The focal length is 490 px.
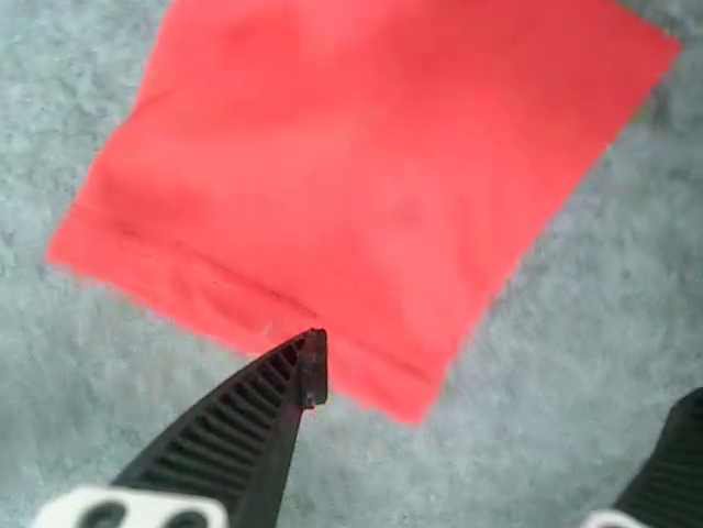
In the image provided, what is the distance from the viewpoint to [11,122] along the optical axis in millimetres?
201

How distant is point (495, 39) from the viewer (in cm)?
17.9

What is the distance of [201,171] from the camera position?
20.2 cm

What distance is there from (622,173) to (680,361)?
9.2cm

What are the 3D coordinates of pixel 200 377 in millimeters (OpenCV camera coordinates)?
(-78, 54, 239)

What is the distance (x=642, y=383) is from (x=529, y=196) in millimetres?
104

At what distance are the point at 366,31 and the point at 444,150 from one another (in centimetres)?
5.2

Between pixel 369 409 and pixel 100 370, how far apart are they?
0.13 m

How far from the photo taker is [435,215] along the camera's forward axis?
0.20m

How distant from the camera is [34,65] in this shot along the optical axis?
0.631 ft

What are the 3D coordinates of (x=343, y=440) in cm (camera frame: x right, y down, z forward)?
(-1.0, 8.7, 24.7)

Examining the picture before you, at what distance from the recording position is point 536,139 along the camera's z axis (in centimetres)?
19.0

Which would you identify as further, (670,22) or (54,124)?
(54,124)

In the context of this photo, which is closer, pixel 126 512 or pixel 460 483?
pixel 126 512

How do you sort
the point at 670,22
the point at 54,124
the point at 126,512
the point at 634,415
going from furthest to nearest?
the point at 634,415 → the point at 54,124 → the point at 670,22 → the point at 126,512

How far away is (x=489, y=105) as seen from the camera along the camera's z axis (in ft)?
0.61

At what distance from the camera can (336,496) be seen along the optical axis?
26.0cm

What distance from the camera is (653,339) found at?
0.712ft

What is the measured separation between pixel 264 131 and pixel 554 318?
0.14 meters

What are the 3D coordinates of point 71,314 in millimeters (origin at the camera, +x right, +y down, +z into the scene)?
(-135, 23, 231)

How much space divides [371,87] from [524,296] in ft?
0.35

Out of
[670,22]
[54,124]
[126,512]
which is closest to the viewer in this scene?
[126,512]

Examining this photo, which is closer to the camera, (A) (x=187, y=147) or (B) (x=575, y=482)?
(A) (x=187, y=147)
